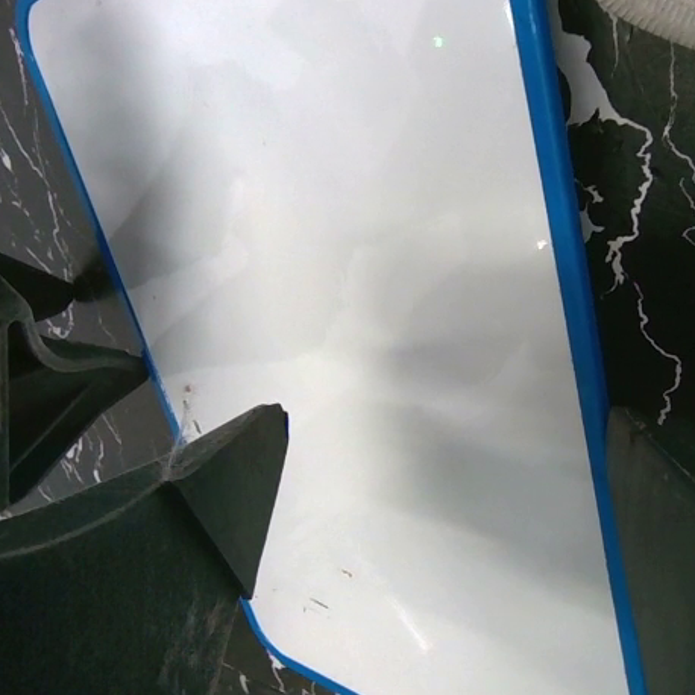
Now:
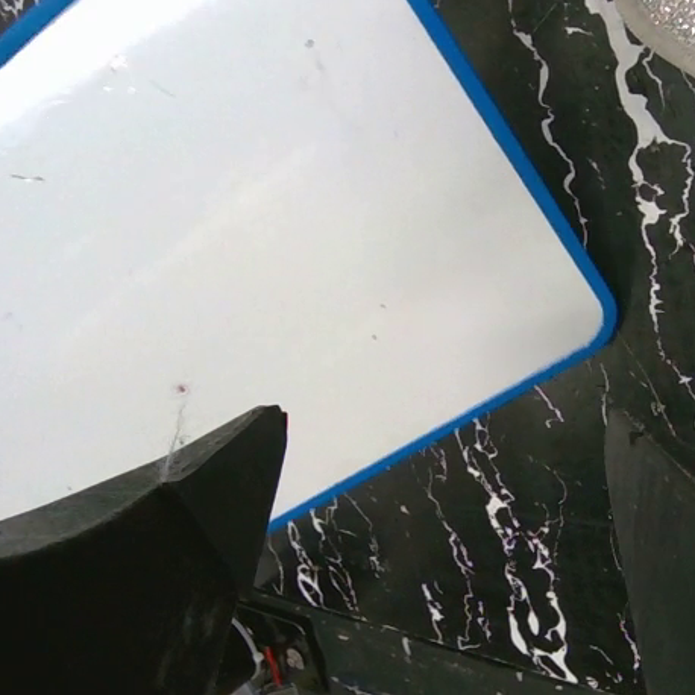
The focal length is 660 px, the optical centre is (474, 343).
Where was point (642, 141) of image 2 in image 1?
[577, 114]
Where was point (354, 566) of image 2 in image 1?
hidden
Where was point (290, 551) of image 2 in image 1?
hidden
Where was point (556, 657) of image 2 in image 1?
out of view
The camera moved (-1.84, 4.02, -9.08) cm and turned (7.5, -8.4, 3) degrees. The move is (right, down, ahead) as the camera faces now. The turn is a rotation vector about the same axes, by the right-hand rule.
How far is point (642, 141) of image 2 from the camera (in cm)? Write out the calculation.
Same point in image 1: (577, 114)
Lens distortion: small
Corrected for the turn = (577, 114) rotated by (-7.5, 8.4, -3) degrees = (663, 194)
Shift in y = 194 - 141 = 53 px
Pixels from centre = 194 - 343 = -149 px
Depth = (focal length * move down - pixels from centre * move ahead) / shift = (660 * 4.02 - (-149) * (-9.08)) / 53 = (2653.2 - 1352.92) / 53 = 1300.28 / 53 = 24.5 cm
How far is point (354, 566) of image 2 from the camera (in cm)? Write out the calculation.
Same point in image 1: hidden, so can't triangulate
Depth ~ 45.2 cm
